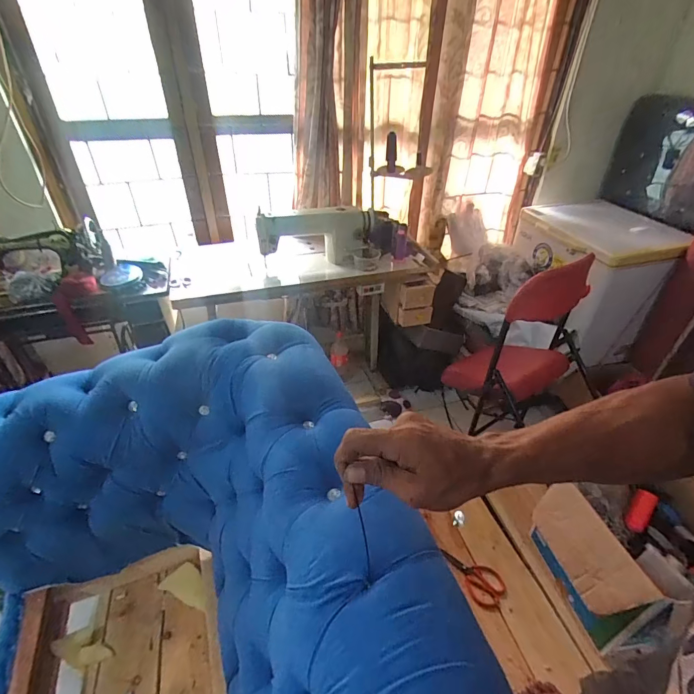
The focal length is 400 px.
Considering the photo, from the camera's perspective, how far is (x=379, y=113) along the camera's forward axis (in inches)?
62.34

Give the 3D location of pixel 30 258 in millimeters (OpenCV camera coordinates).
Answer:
(-1138, -320, 1440)

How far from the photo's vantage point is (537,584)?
1169 millimetres

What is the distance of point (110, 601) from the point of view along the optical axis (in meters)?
1.12

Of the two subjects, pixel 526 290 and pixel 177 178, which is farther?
pixel 177 178

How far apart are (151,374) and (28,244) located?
89.7 cm

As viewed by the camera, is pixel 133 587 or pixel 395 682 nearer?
pixel 395 682

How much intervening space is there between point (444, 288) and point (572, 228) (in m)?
0.59

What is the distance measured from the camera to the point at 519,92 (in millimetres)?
1623

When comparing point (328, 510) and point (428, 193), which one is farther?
point (428, 193)

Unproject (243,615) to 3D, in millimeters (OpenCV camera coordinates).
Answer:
(-173, 450, 670)

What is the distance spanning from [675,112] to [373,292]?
4.958 feet

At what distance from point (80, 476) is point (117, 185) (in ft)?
3.90

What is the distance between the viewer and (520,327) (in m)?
1.70

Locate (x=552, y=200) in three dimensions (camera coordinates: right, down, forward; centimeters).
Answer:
(106.0, -75.6, 206.4)

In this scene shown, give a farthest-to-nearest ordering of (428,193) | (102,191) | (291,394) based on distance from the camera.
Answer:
(428,193)
(102,191)
(291,394)

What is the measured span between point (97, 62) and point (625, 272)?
2.03 meters

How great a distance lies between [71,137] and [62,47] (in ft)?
0.87

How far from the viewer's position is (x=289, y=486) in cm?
60.8

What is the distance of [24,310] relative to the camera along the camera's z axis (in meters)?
1.29

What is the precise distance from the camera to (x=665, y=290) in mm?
1643

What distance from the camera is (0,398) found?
81.1 cm

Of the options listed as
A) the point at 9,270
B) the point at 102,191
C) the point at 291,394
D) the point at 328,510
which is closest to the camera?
the point at 328,510
